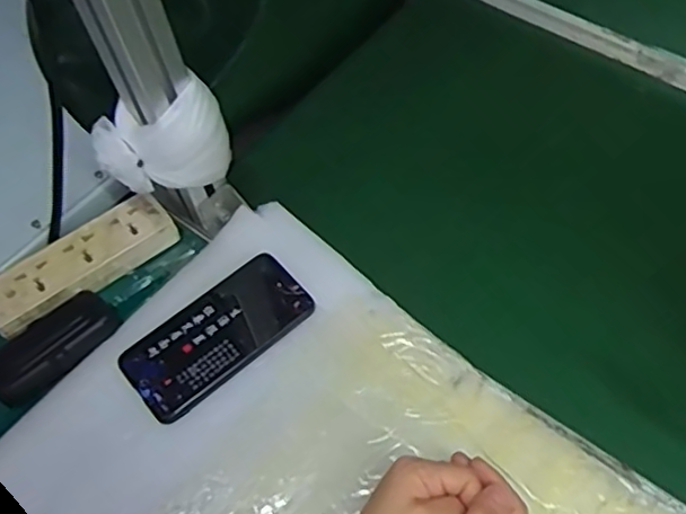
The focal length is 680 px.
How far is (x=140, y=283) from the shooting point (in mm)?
662

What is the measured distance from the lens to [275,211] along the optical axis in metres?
0.635

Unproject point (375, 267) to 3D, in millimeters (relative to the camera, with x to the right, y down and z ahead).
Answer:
(38, 13, 797)

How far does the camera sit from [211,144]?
55.3 centimetres

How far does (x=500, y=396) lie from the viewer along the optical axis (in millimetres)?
539

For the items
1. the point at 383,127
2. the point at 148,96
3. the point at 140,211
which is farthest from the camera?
the point at 383,127

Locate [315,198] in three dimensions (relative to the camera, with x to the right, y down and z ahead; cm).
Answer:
(-3.0, -6.5, 75.7)

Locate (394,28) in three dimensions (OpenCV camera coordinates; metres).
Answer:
(0.061, -0.270, 0.798)

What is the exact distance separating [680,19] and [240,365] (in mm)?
783

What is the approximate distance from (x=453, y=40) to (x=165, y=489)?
21.56 inches

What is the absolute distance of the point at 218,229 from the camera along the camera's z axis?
650 mm

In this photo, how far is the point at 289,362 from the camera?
566mm

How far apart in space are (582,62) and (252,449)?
1.744ft

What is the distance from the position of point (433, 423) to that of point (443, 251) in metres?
0.299

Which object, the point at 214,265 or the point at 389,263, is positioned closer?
the point at 214,265

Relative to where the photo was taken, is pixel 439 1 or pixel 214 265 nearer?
pixel 214 265

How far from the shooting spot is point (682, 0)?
914 millimetres

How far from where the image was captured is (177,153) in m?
0.538

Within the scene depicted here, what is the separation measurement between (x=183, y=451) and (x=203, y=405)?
0.038m

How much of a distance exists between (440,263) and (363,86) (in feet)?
0.729

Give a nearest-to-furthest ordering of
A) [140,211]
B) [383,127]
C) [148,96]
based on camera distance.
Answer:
[148,96]
[140,211]
[383,127]

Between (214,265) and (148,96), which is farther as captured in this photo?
(214,265)

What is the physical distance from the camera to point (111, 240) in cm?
63.1
